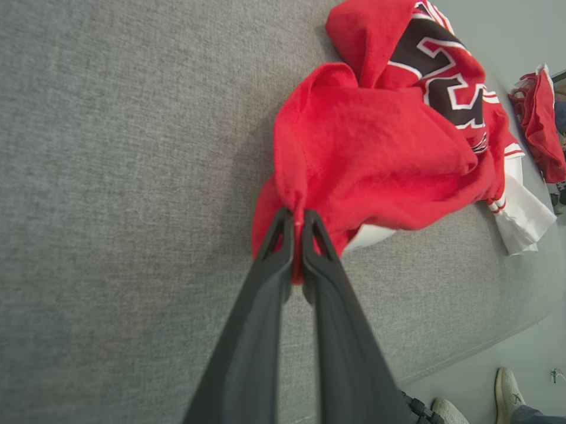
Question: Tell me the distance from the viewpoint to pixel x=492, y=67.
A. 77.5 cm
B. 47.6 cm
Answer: B

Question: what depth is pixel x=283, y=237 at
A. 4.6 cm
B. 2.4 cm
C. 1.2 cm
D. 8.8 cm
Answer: D

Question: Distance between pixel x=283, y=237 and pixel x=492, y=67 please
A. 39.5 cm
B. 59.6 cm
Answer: B

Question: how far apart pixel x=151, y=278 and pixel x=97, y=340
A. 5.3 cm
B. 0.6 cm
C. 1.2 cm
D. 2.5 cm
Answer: D

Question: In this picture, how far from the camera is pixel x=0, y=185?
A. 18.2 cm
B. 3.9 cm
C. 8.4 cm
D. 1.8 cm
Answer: C

